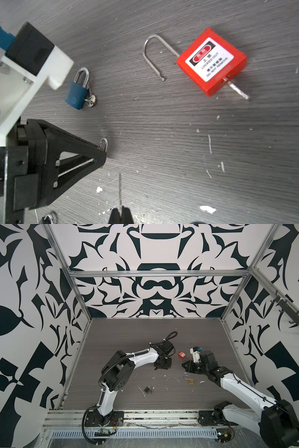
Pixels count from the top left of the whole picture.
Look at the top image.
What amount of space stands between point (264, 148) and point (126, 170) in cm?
13.8

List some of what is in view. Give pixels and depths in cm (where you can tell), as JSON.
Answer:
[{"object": "thin key", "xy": [120, 190]}, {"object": "red padlock", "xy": [212, 61], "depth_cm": 15.9}, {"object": "blue padlock", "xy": [77, 94], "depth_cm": 24.1}]

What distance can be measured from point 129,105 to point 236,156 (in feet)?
0.41

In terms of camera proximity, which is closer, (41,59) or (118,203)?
(41,59)

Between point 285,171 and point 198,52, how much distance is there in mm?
115

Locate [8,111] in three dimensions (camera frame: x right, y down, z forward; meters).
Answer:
(-0.111, -0.001, 0.110)

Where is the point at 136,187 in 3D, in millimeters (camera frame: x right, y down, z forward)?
(-17, 86, 189)

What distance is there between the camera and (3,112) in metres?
0.11

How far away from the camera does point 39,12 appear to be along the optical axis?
371mm

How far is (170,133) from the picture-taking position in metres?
0.18

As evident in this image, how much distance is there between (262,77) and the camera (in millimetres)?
160

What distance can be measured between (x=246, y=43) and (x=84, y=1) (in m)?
0.27

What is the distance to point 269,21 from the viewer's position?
166mm

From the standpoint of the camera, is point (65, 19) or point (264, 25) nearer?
point (264, 25)

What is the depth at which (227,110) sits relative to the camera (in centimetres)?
16.6

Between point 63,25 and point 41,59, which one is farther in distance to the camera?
point 63,25

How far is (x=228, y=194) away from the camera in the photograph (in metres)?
0.15

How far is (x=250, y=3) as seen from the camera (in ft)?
0.57
